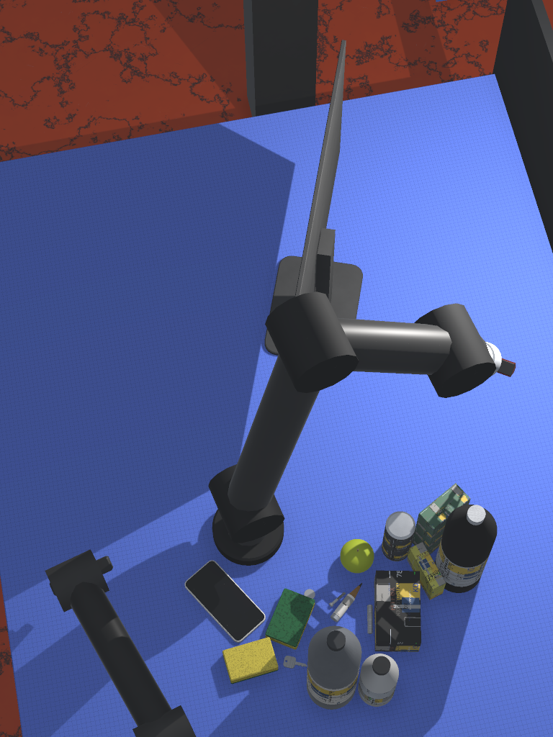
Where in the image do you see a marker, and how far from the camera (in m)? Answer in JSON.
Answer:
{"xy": [345, 604], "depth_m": 2.788}

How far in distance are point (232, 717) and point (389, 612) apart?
1.092 feet

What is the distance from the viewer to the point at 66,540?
286.0 centimetres

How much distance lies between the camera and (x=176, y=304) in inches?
120.64

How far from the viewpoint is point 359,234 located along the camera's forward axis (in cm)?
312.8

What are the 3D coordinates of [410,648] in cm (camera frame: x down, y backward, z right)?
(49.9, -274.7, 23.9)

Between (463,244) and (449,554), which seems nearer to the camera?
(449,554)

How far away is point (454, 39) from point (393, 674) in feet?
7.38

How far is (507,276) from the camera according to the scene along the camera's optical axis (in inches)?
121.49

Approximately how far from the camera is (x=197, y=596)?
9.203 feet

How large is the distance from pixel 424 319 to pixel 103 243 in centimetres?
97.2

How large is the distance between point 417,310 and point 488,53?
1.49 m

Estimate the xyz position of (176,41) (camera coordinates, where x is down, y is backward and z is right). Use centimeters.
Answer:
(-91.6, -432.2, -28.1)

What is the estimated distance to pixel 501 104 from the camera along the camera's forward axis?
3.26 meters

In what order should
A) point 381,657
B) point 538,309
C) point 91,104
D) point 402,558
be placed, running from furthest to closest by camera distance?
point 91,104, point 538,309, point 402,558, point 381,657

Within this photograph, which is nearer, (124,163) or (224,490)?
(224,490)

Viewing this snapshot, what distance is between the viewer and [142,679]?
2.32m

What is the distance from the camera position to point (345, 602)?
279.0 cm
